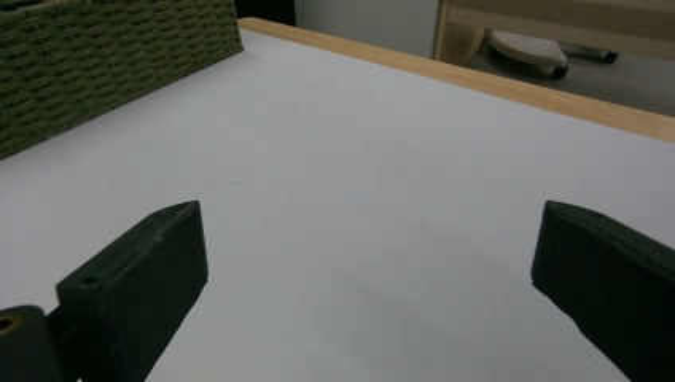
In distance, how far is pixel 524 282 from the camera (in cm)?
22.5

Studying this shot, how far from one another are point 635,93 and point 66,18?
1986mm

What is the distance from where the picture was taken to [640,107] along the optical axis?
1422 millimetres

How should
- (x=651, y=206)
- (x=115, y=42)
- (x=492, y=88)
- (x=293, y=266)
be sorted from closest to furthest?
(x=293, y=266) < (x=651, y=206) < (x=115, y=42) < (x=492, y=88)

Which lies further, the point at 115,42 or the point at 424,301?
the point at 115,42

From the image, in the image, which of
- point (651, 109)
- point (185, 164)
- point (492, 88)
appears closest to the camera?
point (185, 164)

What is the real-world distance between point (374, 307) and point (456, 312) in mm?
50

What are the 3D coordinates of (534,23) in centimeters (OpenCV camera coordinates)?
(70.2, -59.7, 122.2)

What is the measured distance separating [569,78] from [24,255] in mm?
2007

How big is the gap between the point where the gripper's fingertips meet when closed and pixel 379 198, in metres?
0.178

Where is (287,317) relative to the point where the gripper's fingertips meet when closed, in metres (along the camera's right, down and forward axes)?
(-0.040, 0.073, 0.104)

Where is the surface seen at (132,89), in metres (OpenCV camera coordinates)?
(-0.253, -0.125, 0.426)

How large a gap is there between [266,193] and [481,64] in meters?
1.818

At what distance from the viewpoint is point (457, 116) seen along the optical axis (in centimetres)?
37.1

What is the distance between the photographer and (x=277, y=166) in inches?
12.82

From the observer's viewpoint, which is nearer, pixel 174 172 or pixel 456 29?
pixel 174 172

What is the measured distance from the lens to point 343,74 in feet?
1.501

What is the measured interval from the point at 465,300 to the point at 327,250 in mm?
98

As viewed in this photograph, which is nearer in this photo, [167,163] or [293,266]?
[293,266]

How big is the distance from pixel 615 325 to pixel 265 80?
449 mm

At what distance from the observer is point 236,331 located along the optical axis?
0.211m

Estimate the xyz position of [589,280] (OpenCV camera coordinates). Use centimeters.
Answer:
(5.6, 2.0, 7.6)

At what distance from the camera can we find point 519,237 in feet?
0.825

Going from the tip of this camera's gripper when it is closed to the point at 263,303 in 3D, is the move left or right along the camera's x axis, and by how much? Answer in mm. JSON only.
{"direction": "left", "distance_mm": 56}

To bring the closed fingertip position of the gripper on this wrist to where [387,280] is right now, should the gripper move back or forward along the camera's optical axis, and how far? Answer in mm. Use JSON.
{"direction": "forward", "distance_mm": 119}

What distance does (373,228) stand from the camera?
0.869ft

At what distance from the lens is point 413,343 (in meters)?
0.201
